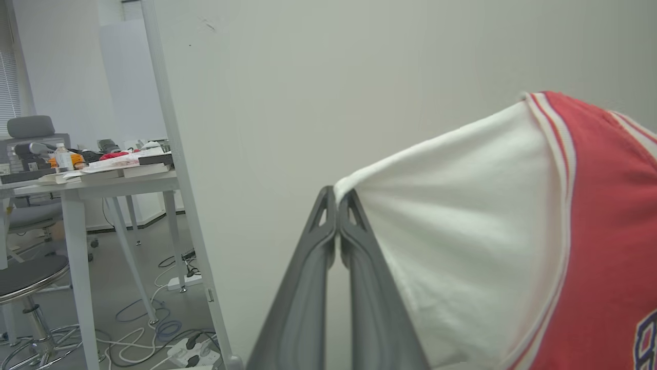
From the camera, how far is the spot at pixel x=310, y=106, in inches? Approximately 21.1 inches
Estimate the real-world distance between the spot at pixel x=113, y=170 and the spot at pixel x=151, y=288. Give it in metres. Approximately 1.255 metres
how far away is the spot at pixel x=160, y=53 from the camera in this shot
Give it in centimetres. Approximately 51.2 centimetres
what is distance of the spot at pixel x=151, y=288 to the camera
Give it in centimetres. Approximately 151.6 centimetres
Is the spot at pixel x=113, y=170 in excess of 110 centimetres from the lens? Nope
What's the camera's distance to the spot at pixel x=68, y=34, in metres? Approximately 2.047 metres
